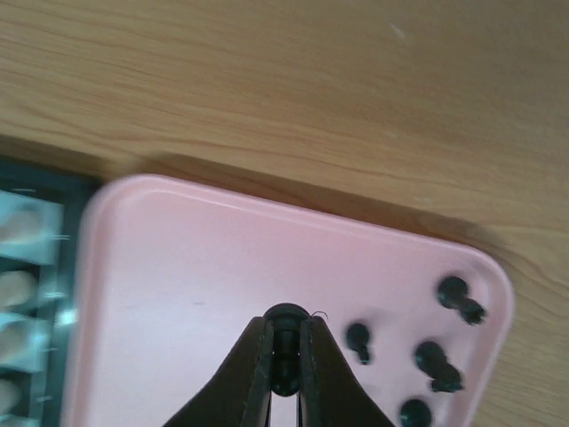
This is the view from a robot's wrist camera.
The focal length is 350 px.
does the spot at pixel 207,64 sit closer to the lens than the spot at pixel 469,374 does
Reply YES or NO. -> YES
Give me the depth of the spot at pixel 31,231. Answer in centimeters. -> 16.6 cm
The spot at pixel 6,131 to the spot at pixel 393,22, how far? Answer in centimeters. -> 20.0 cm
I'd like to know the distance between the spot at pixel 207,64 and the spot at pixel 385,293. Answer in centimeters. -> 14.9 cm
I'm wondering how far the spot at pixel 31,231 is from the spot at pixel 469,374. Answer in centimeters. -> 24.5 cm
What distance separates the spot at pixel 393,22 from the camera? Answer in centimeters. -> 16.2 cm
